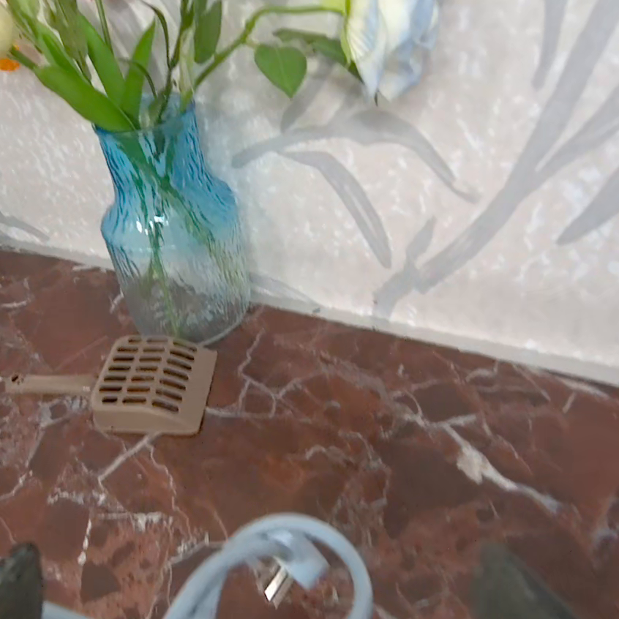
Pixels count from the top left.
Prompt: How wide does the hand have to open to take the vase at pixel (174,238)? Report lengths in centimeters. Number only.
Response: 11.8

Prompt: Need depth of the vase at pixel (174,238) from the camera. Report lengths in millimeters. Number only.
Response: 422

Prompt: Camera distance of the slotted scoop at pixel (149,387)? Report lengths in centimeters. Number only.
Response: 41.1

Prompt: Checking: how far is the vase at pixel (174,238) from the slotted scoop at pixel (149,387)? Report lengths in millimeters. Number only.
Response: 119

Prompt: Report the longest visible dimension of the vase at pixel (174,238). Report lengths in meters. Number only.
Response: 0.185

